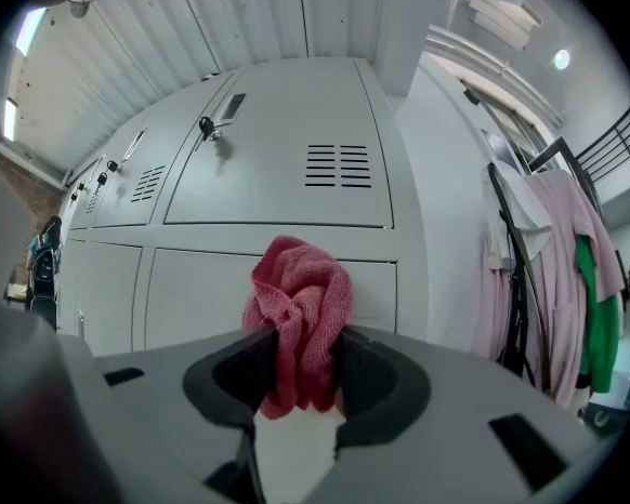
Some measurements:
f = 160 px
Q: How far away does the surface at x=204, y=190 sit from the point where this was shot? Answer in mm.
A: ~160 millimetres
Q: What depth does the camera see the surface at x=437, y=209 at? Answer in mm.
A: ~159 millimetres
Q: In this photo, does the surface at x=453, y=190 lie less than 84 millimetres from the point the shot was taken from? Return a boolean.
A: false
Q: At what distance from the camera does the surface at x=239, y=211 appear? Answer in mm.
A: ~152 millimetres
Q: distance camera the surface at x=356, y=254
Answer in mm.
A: ~138 millimetres
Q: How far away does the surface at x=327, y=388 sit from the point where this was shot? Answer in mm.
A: ~94 millimetres
